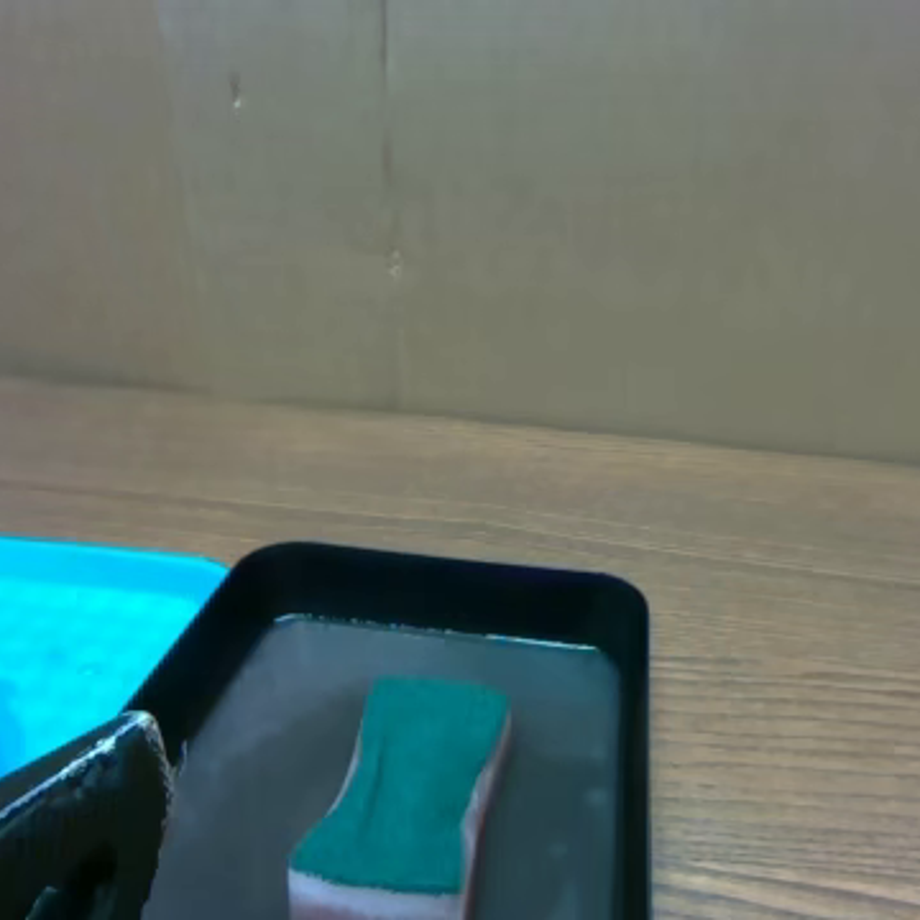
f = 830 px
**What planar nudge makes the fingers point straight at the sponge? Answer in cm.**
Move 5.5 cm left and 14.6 cm down.

**My fingers vs the black tray at [359, 586]: how far apart, left to right? Answer in cm.**
Probably 9.7 cm left.

**Is the turquoise tray at [19, 627] left or right of the gripper, and by how much? Answer in cm.**
25.2 cm left to line up with the turquoise tray at [19, 627].

**remaining gripper advance to the black tray at [359, 586]? Answer in cm.**
About 25.9 cm, forward only.

**how far forward must the claw go to be level with the turquoise tray at [19, 627]
Answer in cm.**
24.0 cm more.

